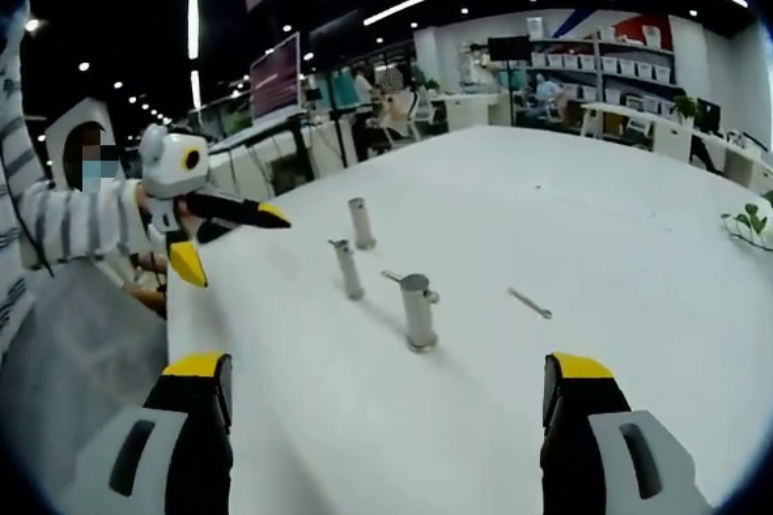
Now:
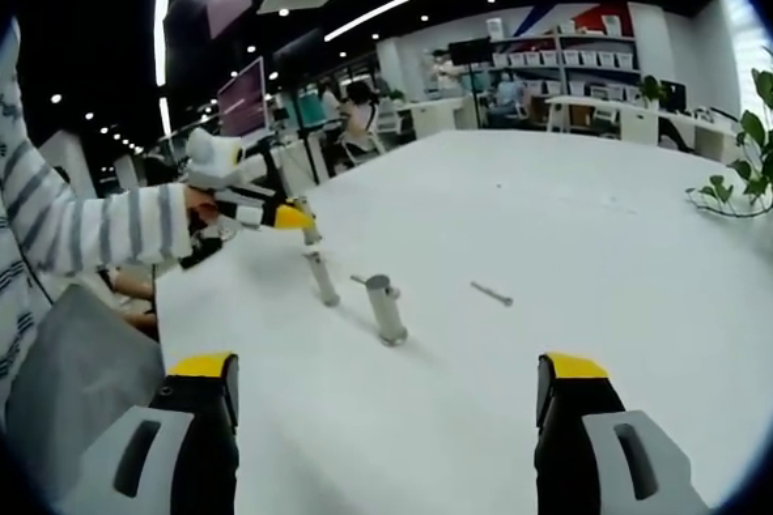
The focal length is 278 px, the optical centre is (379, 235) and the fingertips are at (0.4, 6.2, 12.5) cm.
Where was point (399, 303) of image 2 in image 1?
[435, 308]
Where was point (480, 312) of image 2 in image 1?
[517, 323]
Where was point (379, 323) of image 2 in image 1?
[410, 326]
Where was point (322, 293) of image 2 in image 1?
[346, 285]
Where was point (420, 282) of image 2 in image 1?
[455, 284]
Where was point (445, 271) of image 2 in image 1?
[482, 273]
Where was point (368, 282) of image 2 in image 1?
[403, 281]
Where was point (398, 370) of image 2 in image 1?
[424, 378]
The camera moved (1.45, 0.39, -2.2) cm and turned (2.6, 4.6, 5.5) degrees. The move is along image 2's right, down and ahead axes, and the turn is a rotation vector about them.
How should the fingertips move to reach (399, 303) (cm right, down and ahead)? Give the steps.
Same point in image 1: (435, 308)
Lens distortion: too large to triangulate
Depth: about 27.3 cm
Right of the camera = (x - centre x) * depth / focal length = (399 - 379) * 27.3 / 278 = 2.0 cm
Down from the camera = (y - centre y) * depth / focal length = (303 - 235) * 27.3 / 278 = 6.7 cm
Offset = (right, down, depth) - fingertips = (2.0, 6.7, 27.3) - (0.4, 6.2, 12.5) = (1.6, 0.5, 14.8) cm
Between the fingers? no
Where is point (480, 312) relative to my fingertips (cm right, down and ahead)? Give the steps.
Same point in image 1: (517, 323)
Lens distortion: too large to triangulate
Depth: about 23.6 cm
Right of the camera: about 9.2 cm
Down from the camera: about 7.0 cm
Offset = (right, down, depth) - fingertips = (9.2, 7.0, 23.6) - (0.4, 6.2, 12.5) = (8.8, 0.8, 11.1) cm
Between the fingers? no
